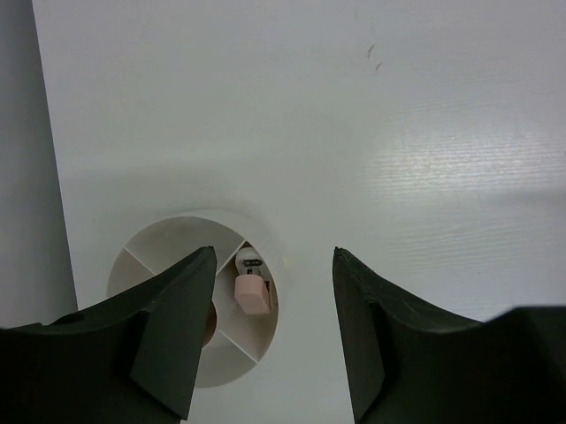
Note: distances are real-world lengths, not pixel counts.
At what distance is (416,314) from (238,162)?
0.30m

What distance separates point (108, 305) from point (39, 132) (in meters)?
0.44

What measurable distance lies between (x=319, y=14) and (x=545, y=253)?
1.059 feet

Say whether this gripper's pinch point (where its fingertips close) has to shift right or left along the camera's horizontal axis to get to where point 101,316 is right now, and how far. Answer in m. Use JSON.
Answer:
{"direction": "left", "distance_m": 0.034}

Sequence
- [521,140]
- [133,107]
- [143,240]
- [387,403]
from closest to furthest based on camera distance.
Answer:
1. [387,403]
2. [143,240]
3. [521,140]
4. [133,107]

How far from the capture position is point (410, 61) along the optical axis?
33.2 cm

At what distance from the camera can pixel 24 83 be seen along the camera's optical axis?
41.2cm

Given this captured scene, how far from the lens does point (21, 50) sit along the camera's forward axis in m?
0.41

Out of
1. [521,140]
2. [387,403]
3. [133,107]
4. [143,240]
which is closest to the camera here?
[387,403]

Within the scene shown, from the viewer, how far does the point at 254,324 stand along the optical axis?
302 mm

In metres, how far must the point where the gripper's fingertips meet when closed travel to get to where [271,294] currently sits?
0.16

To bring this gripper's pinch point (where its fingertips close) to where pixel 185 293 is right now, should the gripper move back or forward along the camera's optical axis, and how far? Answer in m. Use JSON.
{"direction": "back", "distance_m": 0.041}

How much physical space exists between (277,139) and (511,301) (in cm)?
28.8

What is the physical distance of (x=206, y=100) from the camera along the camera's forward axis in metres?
0.36

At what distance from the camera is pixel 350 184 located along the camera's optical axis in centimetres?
35.0

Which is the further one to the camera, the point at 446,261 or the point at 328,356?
the point at 328,356

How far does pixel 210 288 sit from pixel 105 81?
0.33 metres

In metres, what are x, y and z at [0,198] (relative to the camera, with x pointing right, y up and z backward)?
(-0.333, 0.016, -0.399)

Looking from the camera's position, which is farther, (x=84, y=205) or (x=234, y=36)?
(x=84, y=205)

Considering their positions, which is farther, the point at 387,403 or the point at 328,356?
the point at 328,356

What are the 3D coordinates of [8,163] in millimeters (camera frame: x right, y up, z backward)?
(-330, 58, -407)

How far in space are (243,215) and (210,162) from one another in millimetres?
66

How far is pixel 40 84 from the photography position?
40.9cm

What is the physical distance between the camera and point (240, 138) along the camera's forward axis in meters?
0.36

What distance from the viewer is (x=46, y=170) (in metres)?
0.42

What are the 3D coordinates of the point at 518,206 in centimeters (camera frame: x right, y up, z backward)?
(22.7, 0.6, -33.5)

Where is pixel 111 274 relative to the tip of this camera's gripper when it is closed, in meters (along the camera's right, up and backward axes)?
(-0.138, -0.033, -0.136)
